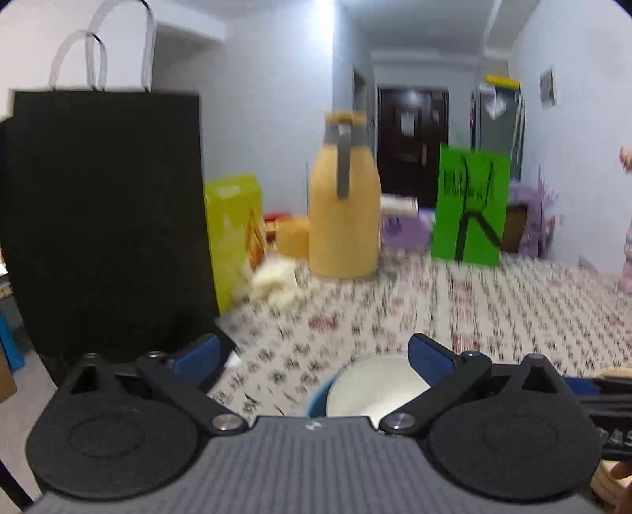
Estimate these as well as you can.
distance from camera to the green bag @ <473, 179> (millimeters): 578
the yellow jug width, estimated (millimeters): 133
the green bag @ <473, 179>–the yellow jug @ <345, 189> distance (millimeters): 326
sensor-to-yellow jug distance (millimeters): 482
